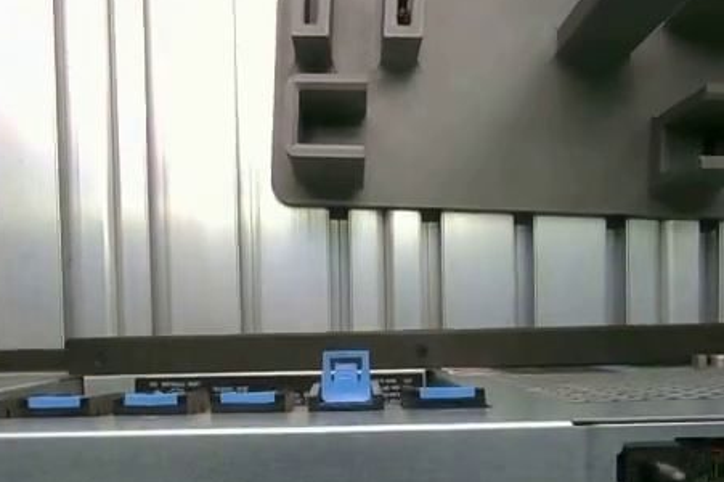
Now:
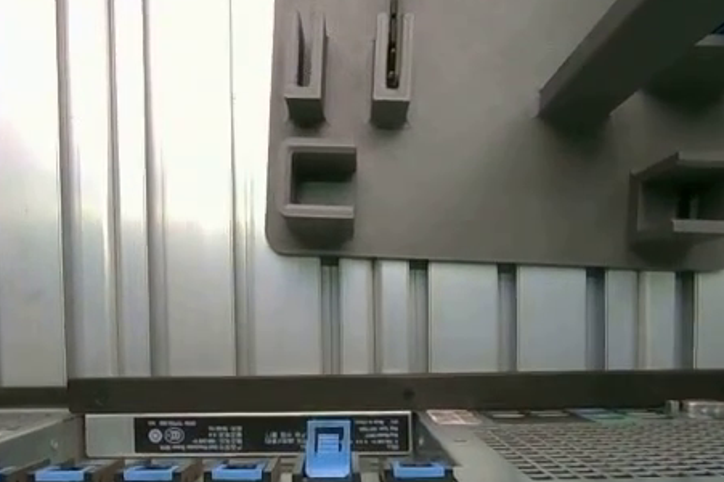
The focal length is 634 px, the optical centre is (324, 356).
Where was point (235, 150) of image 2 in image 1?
[238, 99]
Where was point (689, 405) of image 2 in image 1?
[717, 359]
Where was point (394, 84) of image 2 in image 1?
[405, 20]
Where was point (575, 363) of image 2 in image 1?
[595, 321]
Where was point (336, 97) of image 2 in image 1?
[344, 41]
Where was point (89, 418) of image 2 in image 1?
[87, 379]
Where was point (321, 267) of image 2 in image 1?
[330, 222]
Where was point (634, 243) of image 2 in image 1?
[657, 187]
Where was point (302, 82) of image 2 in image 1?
[309, 20]
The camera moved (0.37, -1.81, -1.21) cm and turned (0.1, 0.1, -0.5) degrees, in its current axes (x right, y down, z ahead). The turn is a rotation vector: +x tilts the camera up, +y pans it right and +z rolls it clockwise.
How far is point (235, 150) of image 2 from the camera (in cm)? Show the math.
Same point in image 1: (238, 99)
Lens distortion: small
Without the rotation = (238, 99) rotated by (-0.1, -0.1, 0.5) degrees = (239, 99)
Parallax in y = 99 - 150 = -51 px
Pixels from centre = 99 - 356 = -257 px
Depth = (focal length * move down - pixels from centre * move ahead) / parallax = (634 * (-1.81) - (-257) * (-1.21)) / (-51) = (-1147.54 - 310.97) / (-51) = -1458.51 / (-51) = 28.6 cm
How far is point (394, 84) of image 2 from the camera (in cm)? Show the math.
Same point in image 1: (405, 20)
Lens distortion: small
Without the rotation = (405, 20) rotated by (-0.1, -0.1, 0.5) degrees = (407, 22)
Parallax in y = 22 - 84 = -62 px
Pixels from centre = 22 - 356 = -334 px
Depth = (focal length * move down - pixels from centre * move ahead) / parallax = (634 * (-1.81) - (-334) * (-1.21)) / (-62) = (-1147.54 - 404.14) / (-62) = -1551.68 / (-62) = 25.0 cm
